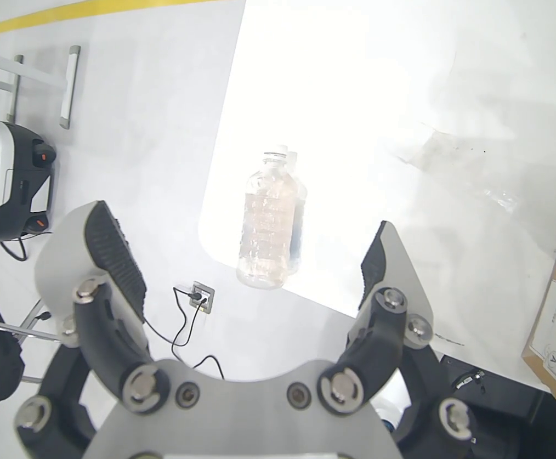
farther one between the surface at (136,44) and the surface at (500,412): surface at (136,44)
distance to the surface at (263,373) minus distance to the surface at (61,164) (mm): -275
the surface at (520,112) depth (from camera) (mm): 274
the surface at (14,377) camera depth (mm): 1030
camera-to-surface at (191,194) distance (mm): 1130
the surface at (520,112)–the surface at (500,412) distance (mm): 712
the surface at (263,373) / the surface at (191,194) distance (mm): 813
